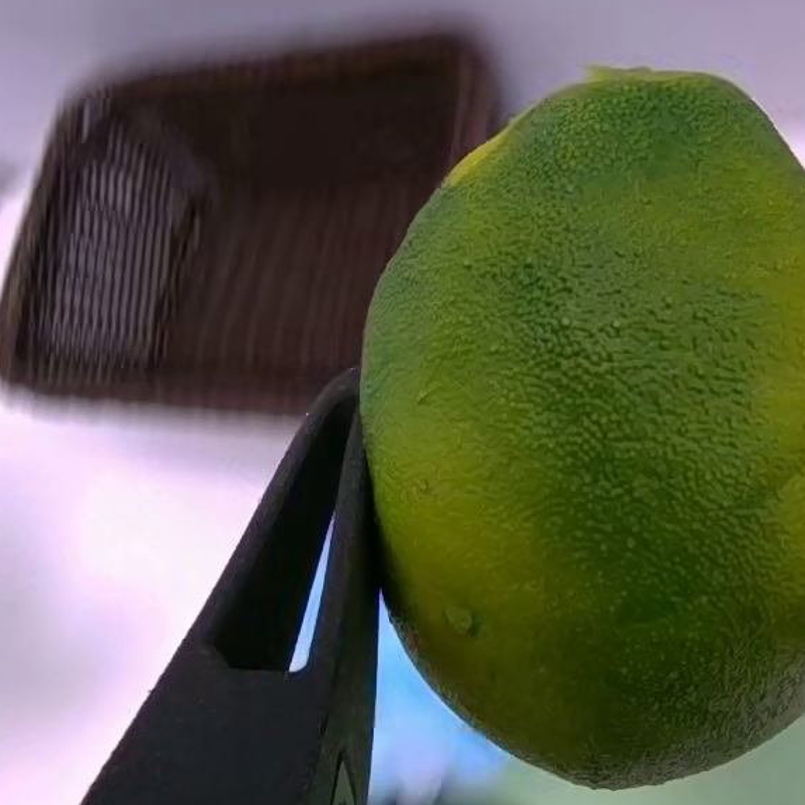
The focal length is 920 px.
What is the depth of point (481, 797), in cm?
41.5
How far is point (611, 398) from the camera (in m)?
0.082
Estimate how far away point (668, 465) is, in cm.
8.1
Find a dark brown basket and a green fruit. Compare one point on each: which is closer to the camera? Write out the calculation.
Dark brown basket: at (240, 176), depth ≈ 57.1 cm
Green fruit: at (634, 384), depth ≈ 8.1 cm
Comparison: 8.1 < 57.1
Closer: green fruit
